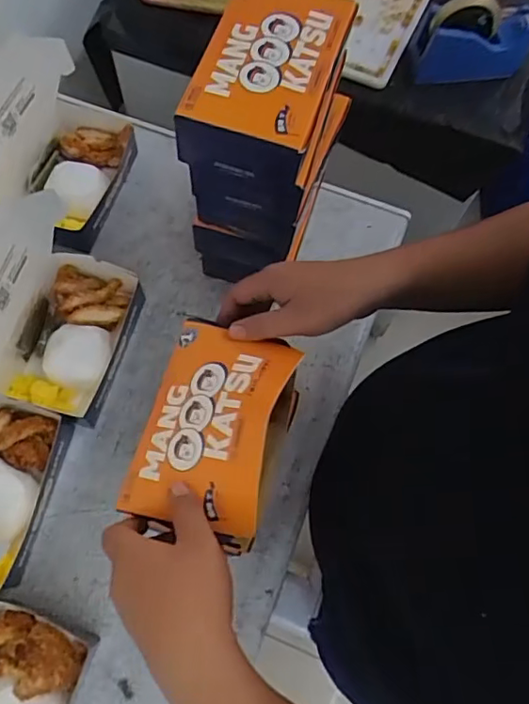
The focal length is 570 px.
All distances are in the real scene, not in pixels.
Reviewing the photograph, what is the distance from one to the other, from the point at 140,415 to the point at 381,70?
0.612 m

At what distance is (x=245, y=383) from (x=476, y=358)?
0.818ft

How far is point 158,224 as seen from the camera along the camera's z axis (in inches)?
29.65

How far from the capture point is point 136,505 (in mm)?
460

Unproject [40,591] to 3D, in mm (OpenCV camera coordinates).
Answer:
(-239, 255, 608)

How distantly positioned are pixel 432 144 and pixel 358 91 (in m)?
0.132

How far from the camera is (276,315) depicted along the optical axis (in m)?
0.472

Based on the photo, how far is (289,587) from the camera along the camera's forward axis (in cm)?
64.6

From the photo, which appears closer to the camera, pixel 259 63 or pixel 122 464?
pixel 259 63

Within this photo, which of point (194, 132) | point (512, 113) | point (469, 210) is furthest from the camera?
point (469, 210)

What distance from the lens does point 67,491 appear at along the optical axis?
641 mm

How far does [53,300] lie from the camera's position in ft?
2.263

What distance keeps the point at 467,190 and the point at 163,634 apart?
798 millimetres

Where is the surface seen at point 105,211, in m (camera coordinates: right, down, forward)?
(-0.205, -0.181, 0.719)

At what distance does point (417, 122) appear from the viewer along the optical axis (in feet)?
2.674

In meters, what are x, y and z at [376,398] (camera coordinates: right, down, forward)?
(0.115, 0.047, 0.595)

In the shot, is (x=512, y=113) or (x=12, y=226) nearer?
(x=12, y=226)

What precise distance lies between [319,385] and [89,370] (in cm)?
27.5

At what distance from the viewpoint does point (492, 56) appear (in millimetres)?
799

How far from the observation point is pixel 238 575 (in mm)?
625

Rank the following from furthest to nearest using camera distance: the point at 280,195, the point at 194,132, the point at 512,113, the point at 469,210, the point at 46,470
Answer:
the point at 469,210
the point at 512,113
the point at 46,470
the point at 280,195
the point at 194,132

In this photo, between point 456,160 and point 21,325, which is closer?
point 21,325

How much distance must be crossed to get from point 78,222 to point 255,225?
28.4 centimetres
